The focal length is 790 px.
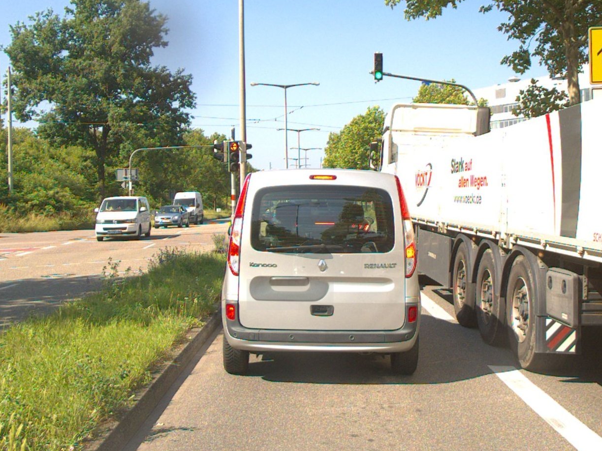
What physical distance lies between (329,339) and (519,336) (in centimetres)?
209

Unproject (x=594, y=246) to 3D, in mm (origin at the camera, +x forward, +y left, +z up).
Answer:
(5753, -2131, -145)

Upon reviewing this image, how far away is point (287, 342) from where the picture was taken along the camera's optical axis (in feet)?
21.8

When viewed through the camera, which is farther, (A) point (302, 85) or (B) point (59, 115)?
(B) point (59, 115)

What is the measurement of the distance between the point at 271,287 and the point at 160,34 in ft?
239

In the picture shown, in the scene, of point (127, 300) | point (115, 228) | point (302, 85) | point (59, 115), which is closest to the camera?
point (127, 300)

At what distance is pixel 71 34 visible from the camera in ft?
234

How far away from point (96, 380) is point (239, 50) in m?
21.0

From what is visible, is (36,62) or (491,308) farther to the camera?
(36,62)

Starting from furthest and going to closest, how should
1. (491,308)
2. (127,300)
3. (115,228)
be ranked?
(115,228) → (127,300) → (491,308)

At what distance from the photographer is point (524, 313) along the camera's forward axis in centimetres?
771

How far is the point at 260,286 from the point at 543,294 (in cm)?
251

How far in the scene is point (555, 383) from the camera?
6.90 metres

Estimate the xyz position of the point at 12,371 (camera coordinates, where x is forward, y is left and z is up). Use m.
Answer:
(5.93, 2.13, -1.03)

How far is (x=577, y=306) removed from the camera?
19.8 ft

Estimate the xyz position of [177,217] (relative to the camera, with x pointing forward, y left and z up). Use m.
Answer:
(53.23, 8.24, 0.52)

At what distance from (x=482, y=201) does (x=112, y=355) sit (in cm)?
453

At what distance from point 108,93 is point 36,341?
69.1 metres

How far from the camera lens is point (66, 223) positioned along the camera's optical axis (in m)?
50.7

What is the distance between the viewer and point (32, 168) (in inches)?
2434

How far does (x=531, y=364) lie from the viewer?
7.31 metres

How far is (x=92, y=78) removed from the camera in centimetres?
6797
